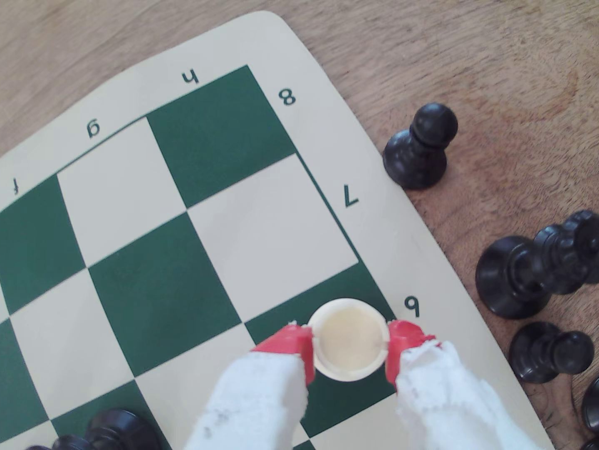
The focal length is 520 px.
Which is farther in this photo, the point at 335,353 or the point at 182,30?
the point at 182,30

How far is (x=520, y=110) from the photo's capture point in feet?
0.501

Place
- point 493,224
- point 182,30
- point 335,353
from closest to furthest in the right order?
point 335,353 < point 493,224 < point 182,30

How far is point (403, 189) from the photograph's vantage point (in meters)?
0.147

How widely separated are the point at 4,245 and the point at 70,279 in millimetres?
34

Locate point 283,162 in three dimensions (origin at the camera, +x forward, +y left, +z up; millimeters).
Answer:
(150, 5, 18)

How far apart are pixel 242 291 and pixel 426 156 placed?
0.206 feet

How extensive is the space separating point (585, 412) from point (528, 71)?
11.6 centimetres

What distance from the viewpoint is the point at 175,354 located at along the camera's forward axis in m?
0.136

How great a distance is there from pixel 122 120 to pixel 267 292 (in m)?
0.074

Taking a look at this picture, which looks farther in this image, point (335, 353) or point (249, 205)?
point (249, 205)

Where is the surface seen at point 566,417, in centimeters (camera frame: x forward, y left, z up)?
(12.7, -7.9, -5.8)

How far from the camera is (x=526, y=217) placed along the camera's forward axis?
143 millimetres

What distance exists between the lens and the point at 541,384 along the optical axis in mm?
130

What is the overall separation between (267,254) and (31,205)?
0.085m

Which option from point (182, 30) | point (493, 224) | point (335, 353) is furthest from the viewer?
point (182, 30)

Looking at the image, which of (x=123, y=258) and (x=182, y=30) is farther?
(x=182, y=30)

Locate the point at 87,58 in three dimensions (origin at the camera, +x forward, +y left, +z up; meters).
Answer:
(0.166, 0.081, 0.063)

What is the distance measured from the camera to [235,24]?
165 millimetres

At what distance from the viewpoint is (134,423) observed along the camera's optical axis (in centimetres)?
12.4

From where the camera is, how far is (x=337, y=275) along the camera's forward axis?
14.0 cm

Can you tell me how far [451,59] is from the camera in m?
0.158

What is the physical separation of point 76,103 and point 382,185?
0.109 meters
